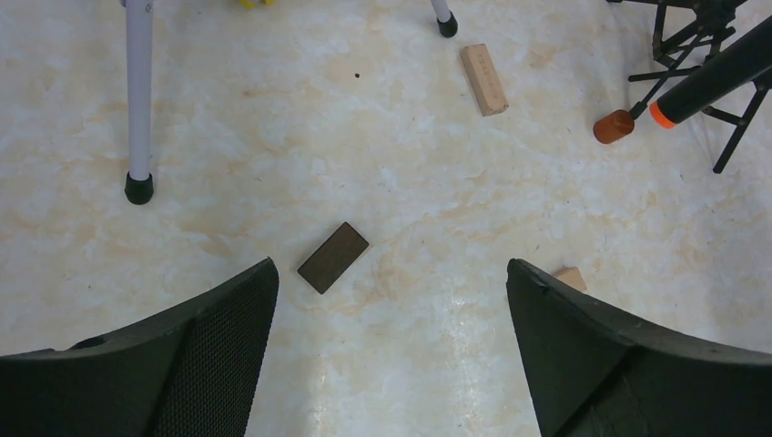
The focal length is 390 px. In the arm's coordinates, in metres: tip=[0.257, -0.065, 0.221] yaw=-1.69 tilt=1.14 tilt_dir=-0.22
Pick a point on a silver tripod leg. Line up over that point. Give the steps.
Silver tripod leg: pixel (137, 190)
Where the gripper would land: (338, 300)
Error right in the image ≈ -0.164 m
Error up in the image ≈ 0.079 m
Image right, in the arm's axes = (cos(yaw), sin(yaw)) = (cos(-1.69), sin(-1.69)) = (-0.119, -0.993)
Image up, in the arm's axes = (-sin(yaw), cos(yaw)) = (0.993, -0.119)
Move = error right × image right + error up × image up = -0.164 × (-0.119, -0.993) + 0.079 × (0.993, -0.119) = (0.098, 0.153) m
Goal = tip + move = (0.257, -0.065) + (0.098, 0.153) = (0.355, 0.088) m
Distance to move = √(0.098² + 0.153²) = 0.182 m
Lined up already (within 0.02 m)? 0.182 ≥ 0.02, so no
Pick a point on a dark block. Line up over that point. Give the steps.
Dark block: pixel (344, 246)
Where the gripper would land: (338, 300)
Error right in the image ≈ 0.001 m
Error up in the image ≈ 0.045 m
Image right, in the arm's axes = (cos(yaw), sin(yaw)) = (cos(-1.69), sin(-1.69)) = (-0.119, -0.993)
Image up, in the arm's axes = (-sin(yaw), cos(yaw)) = (0.993, -0.119)
Move = error right × image right + error up × image up = 0.001 × (-0.119, -0.993) + 0.045 × (0.993, -0.119) = (0.045, -0.006) m
Goal = tip + move = (0.257, -0.065) + (0.045, -0.006) = (0.302, -0.071) m
Distance to move = √(0.045² + (-0.006)²) = 0.045 m
Lined up already (within 0.02 m)? 0.045 ≥ 0.02, so no
